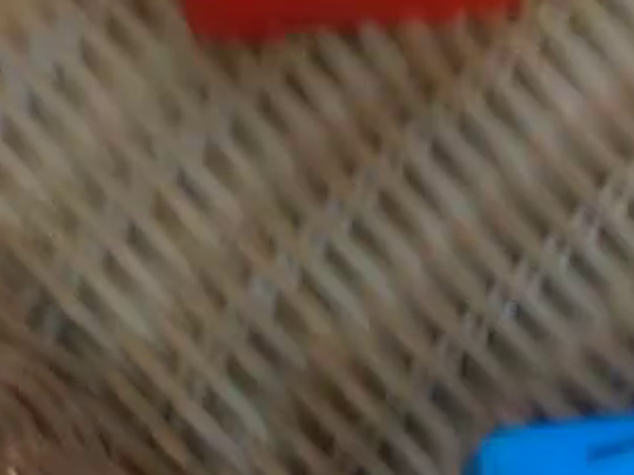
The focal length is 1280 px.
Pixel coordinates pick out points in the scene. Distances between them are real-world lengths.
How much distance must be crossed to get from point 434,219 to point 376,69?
0.076 ft

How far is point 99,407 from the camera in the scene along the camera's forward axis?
0.573ft

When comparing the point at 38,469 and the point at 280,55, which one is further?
the point at 280,55

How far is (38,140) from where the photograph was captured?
0.183 metres

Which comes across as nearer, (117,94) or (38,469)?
(38,469)

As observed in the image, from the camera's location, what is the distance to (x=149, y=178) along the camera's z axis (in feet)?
0.595

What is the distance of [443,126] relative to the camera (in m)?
0.181

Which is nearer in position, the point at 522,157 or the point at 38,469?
the point at 38,469

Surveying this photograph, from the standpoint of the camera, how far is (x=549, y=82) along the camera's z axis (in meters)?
0.182

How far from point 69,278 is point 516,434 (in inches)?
3.07

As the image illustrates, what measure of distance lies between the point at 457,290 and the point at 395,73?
0.032 meters

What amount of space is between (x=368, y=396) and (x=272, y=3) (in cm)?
5.4

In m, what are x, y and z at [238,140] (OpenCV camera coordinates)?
(-0.011, -0.014, 0.182)

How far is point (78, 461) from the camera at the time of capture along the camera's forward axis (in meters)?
0.166

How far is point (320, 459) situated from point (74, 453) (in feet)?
0.108

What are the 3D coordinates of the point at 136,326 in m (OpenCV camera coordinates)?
(-0.025, 0.012, 0.177)

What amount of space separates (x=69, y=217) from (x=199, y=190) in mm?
19

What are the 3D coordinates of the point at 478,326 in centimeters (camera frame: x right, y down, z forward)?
(2.2, 1.2, 17.5)

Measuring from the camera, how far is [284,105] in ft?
0.600

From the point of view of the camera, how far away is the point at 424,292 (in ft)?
0.580

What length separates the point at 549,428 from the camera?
12.4 centimetres
